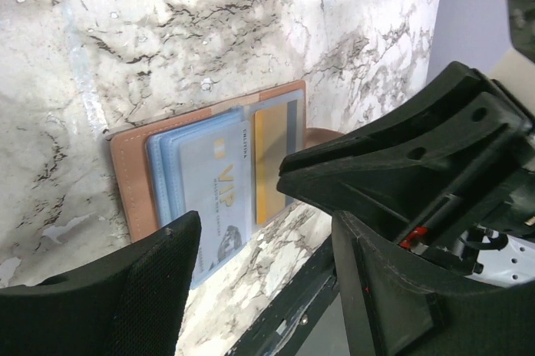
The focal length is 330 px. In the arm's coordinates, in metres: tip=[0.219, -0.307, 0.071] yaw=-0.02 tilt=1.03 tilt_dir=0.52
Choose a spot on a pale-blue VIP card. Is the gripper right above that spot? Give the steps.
Pale-blue VIP card: pixel (214, 154)
Where the gripper would land: (189, 189)
Error right in the picture ~ 0.019 m
Error up in the picture ~ 0.014 m
Picture right, in the arm's axes = (cos(yaw), sin(yaw)) = (cos(-0.02), sin(-0.02)) = (1.000, -0.020)
Picture up, in the arm's axes = (-sin(yaw), cos(yaw)) = (0.020, 1.000)
Move = error right * picture right + error up * picture up = 0.019 * (1.000, -0.020) + 0.014 * (0.020, 1.000) = (0.019, 0.014) m
Goal = tip + move = (0.219, -0.307) + (0.019, 0.014) = (0.238, -0.293) m
Distance to move = sqrt(0.019**2 + 0.014**2) = 0.024 m
Lined up (within 0.02 m)? 0.024 >= 0.02, so no
